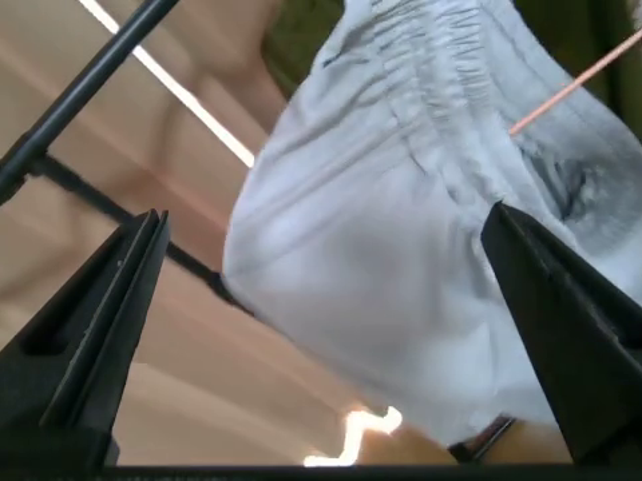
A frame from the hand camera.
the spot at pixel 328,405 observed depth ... 118.7 cm.
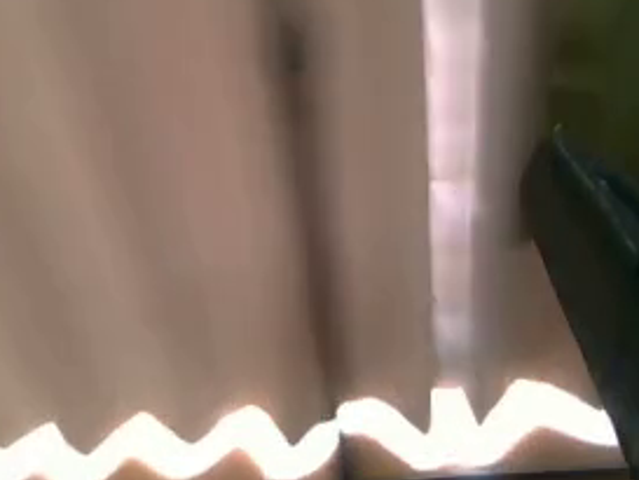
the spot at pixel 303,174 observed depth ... 91.3 cm.
